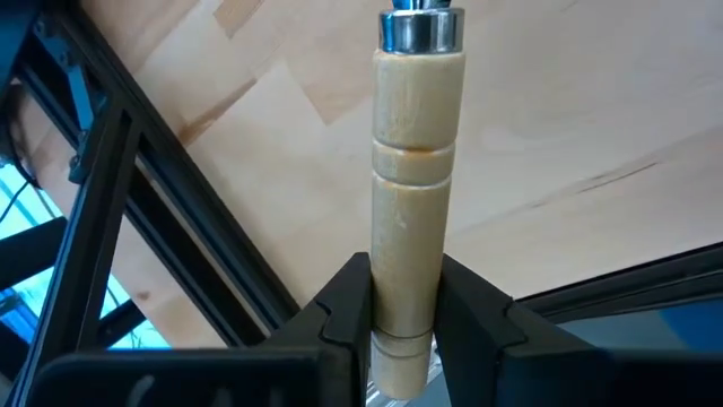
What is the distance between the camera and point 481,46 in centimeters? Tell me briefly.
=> About 16.3 cm.
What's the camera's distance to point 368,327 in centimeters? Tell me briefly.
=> I'd say 7.7 cm.
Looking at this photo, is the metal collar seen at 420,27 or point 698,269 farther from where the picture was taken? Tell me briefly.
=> Point 698,269 is more distant.
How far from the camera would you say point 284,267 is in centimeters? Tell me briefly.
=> Approximately 26.6 cm.
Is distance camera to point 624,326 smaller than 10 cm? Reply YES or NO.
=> NO
